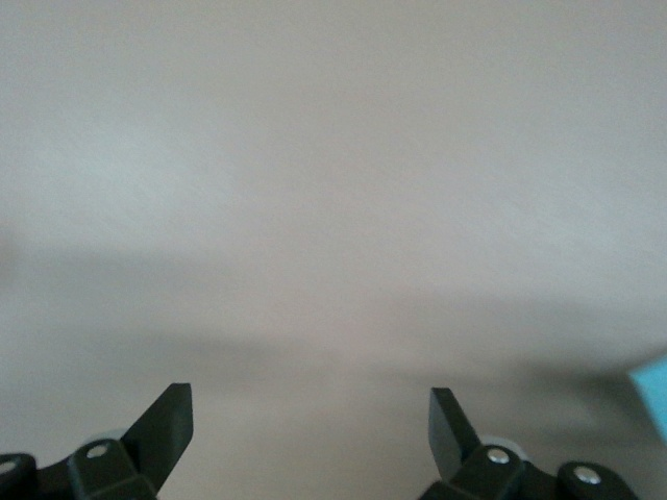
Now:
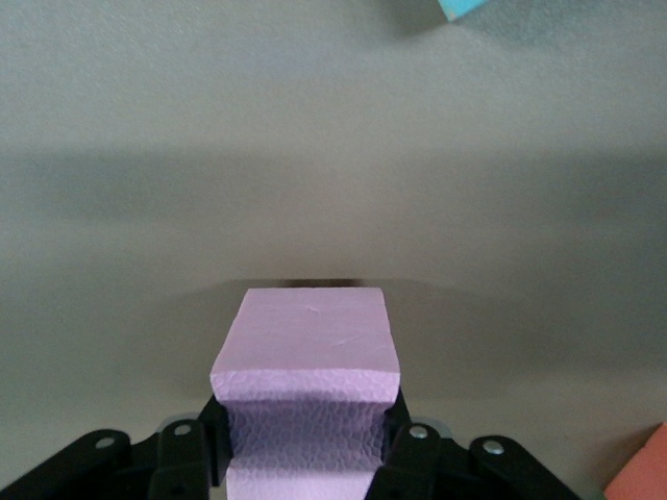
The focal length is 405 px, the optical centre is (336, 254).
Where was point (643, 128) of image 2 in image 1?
out of view
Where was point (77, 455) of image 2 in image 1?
on the gripper
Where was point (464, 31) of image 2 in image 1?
out of view
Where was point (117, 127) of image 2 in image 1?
hidden
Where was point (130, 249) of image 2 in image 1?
out of view
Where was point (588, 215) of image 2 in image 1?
out of view
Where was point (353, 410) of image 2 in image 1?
out of view
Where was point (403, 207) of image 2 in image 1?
out of view
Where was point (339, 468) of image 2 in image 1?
out of view
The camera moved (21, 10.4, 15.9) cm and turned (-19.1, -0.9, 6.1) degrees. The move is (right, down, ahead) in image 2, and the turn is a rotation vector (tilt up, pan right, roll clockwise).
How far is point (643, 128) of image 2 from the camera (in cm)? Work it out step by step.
Match in image 1: out of view, so can't triangulate
Estimated depth ≈ 17.3 cm
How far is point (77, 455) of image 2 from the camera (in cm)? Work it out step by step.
Match in image 1: it moves with the camera, so can't triangulate
Estimated depth ≈ 10.0 cm
